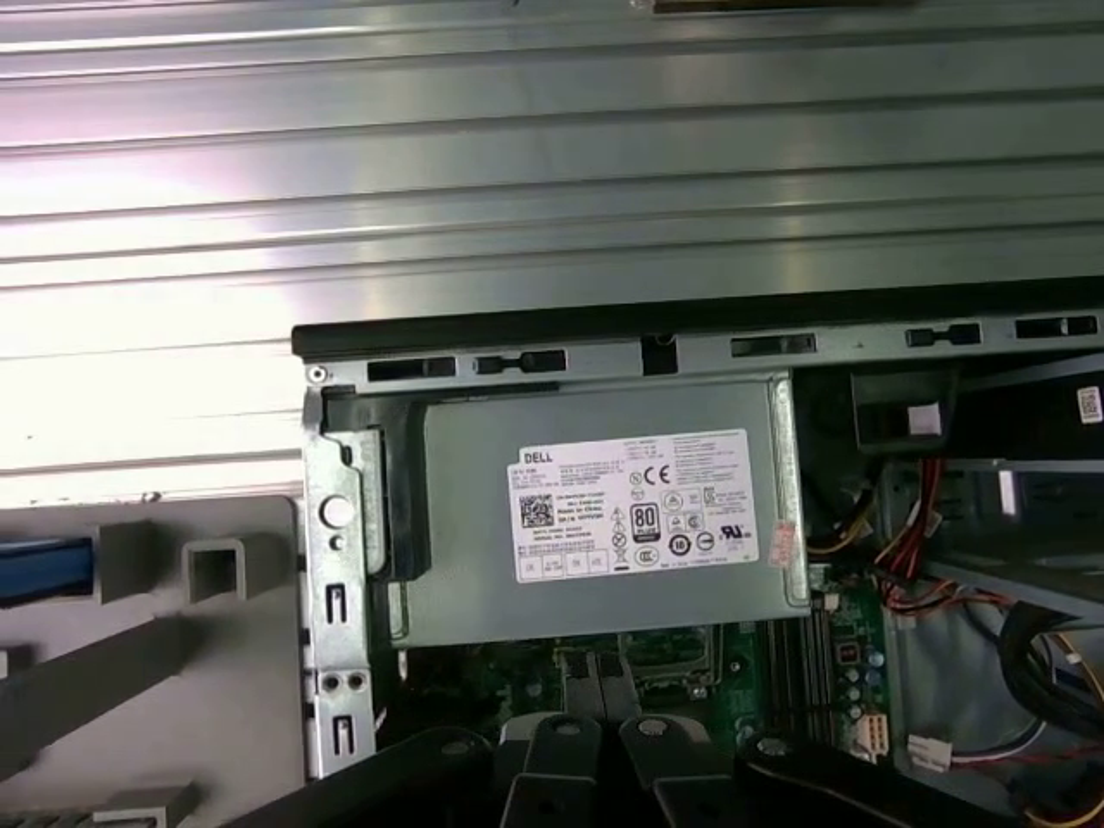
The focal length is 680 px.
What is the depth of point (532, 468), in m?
0.217
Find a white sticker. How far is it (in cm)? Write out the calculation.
Pixel: (642, 504)
Edges: (512, 516), (751, 495)
Apparent size = sqrt((751 - 512)^2 + (516 - 495)^2) = 240 px
Actual size: about 7.6 cm
Depth = focal length * actual size / apparent size = 680 * 7.6 / 240 = 21.5 cm
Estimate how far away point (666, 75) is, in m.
0.389
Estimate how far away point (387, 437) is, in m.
0.206
